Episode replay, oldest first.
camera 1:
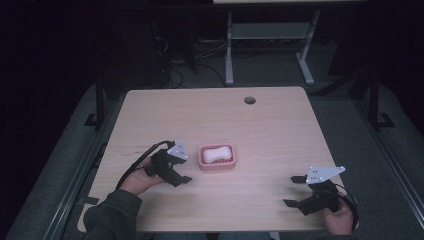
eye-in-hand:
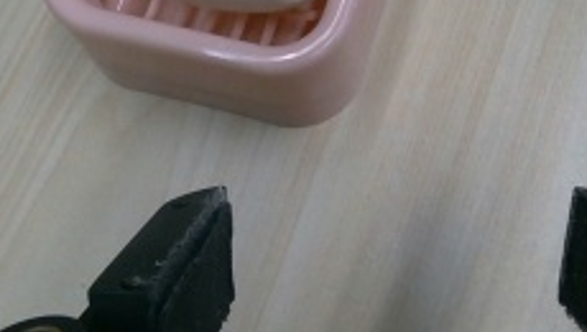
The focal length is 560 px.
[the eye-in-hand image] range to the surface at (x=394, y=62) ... 16.8 cm
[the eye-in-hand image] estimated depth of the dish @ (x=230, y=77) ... 14.8 cm
